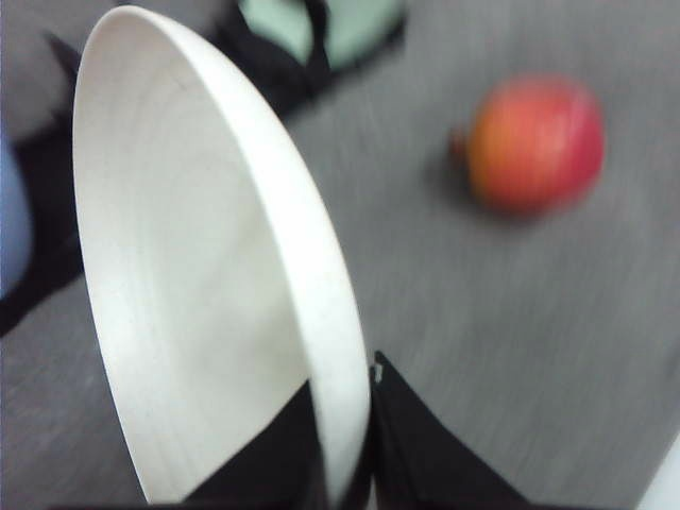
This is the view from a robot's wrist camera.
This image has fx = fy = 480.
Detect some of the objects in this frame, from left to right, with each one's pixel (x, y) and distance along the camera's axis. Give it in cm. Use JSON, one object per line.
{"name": "light green object", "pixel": [356, 27], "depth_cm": 34.8}
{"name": "red pomegranate", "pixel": [536, 143], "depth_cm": 27.3}

